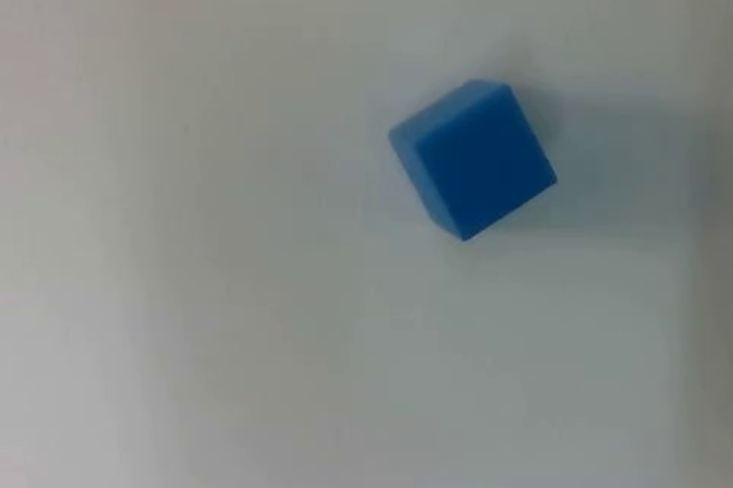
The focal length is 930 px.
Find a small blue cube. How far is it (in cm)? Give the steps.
Position in the image: (470, 160)
Endpoints: (439, 99), (507, 215)
Size in pixels = √((507 - 439)² + (215 - 99)²) = 134 px
Real size ≈ 3.6 cm
Distance = focal length · real size / size in pixels = 930 · 3.6 / 134 = 25.0 cm
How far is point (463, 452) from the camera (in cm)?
28.3
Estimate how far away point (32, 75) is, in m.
0.226
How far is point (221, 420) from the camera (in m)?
0.258
